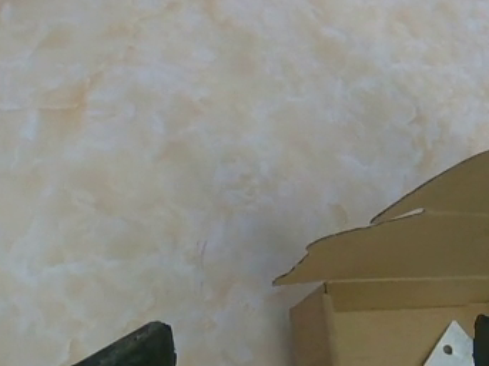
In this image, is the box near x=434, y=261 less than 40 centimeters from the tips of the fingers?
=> yes
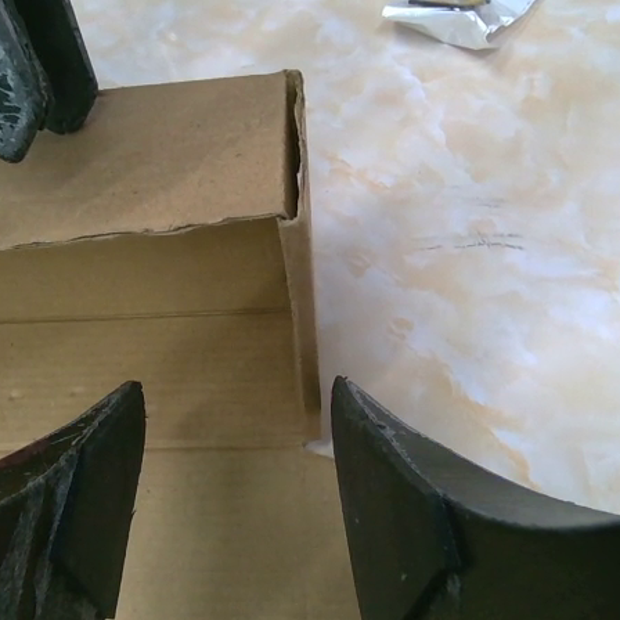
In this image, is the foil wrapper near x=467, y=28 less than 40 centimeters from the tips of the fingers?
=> yes
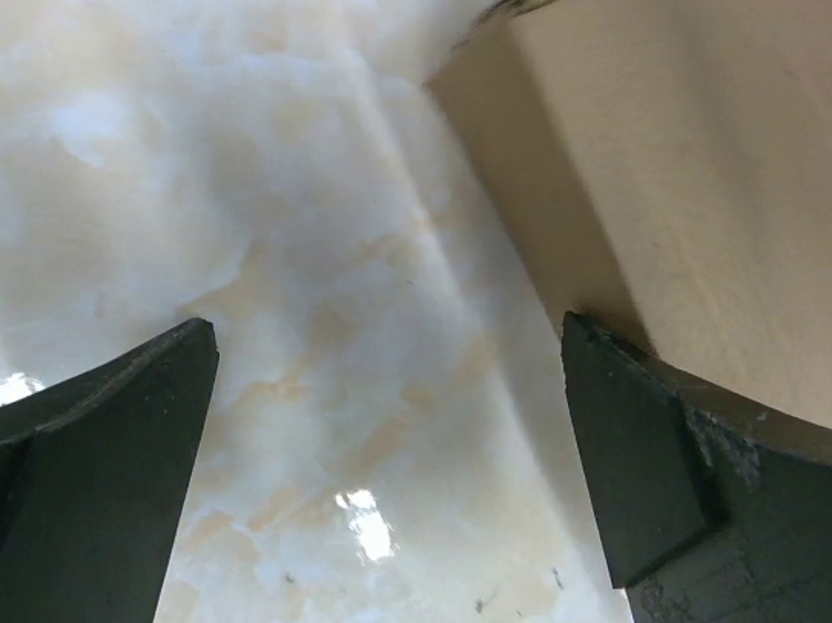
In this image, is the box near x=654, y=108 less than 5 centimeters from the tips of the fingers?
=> no
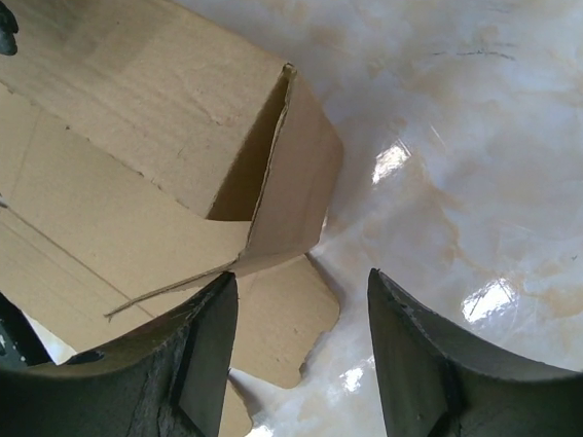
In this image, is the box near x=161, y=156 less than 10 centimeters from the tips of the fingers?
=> yes
